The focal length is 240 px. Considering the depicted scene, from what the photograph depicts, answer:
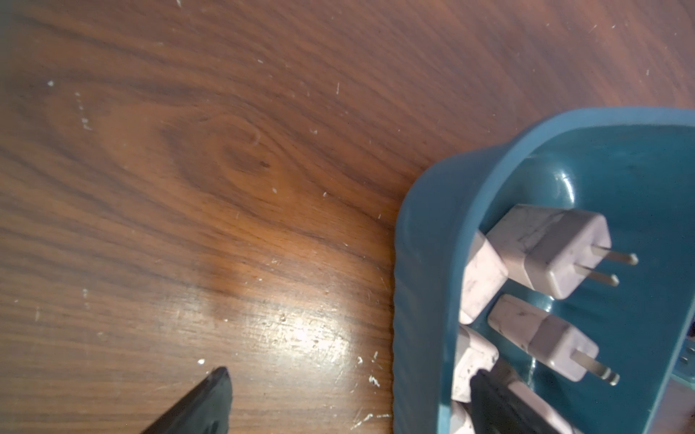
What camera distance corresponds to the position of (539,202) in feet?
0.522

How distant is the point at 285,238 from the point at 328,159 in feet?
0.140

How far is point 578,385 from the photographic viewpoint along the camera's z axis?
0.588 ft

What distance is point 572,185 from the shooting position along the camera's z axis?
0.159 m

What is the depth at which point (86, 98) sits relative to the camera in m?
0.089

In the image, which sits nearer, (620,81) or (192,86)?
(192,86)

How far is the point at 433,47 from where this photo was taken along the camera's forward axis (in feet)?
0.404

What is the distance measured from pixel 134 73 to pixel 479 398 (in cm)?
16.8

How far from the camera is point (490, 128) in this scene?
0.476 feet

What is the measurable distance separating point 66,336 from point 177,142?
0.302 feet

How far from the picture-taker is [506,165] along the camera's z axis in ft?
0.246

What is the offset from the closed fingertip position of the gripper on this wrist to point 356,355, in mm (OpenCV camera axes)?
(6, 27, 58)

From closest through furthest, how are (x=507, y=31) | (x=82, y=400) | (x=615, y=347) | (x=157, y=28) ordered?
(x=157, y=28) → (x=82, y=400) → (x=507, y=31) → (x=615, y=347)

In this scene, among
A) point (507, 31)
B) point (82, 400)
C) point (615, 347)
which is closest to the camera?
point (82, 400)

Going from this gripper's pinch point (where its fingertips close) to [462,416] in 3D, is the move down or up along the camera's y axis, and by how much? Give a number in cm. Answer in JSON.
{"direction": "down", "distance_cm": 6.1}

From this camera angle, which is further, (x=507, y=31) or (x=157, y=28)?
(x=507, y=31)

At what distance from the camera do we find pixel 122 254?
103mm

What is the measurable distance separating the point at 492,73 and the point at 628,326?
181 mm

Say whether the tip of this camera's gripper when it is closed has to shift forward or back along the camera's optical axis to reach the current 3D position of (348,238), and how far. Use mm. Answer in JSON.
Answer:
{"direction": "forward", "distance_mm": 37}

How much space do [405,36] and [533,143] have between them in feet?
0.264

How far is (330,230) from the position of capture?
12.8 centimetres

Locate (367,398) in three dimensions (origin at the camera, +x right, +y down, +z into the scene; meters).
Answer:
(0.014, 0.111, 0.165)

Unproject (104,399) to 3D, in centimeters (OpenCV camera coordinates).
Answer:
(-11.4, 7.8, 11.4)

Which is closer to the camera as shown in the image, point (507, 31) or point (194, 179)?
point (194, 179)

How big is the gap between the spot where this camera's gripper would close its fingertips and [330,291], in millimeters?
44

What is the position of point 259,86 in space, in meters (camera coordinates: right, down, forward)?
(-0.038, -0.055, 0.104)

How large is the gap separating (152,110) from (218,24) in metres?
0.041
